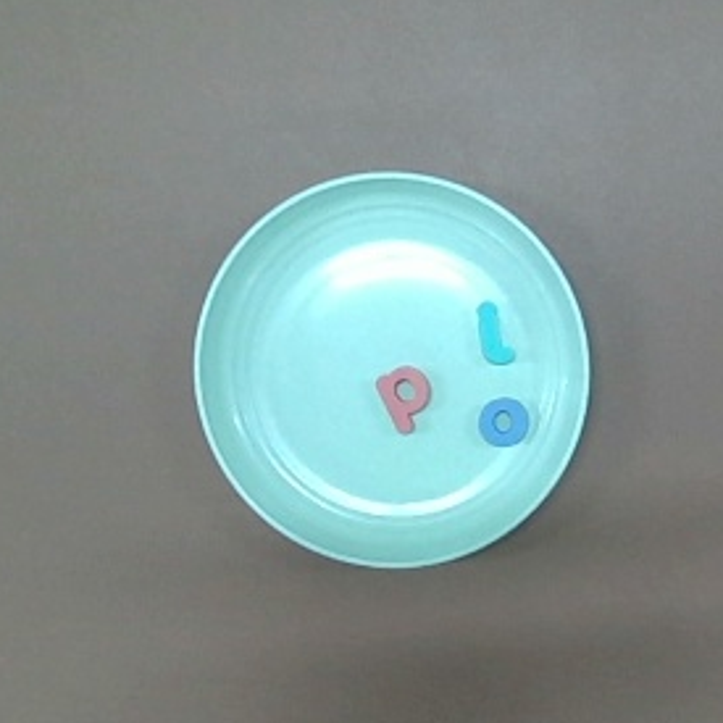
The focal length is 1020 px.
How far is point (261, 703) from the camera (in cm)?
56.0
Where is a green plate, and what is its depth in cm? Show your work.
Location: (390, 340)
Edge pixels: (195, 370), (590, 370)
Span in pixels = 590 - 195 = 395 px
Physical span ~ 19.7 cm
Depth = focal length * physical span / span in pixels = 1020 * 19.7 / 395 = 50.9 cm
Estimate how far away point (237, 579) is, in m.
0.550
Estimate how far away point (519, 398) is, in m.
0.526
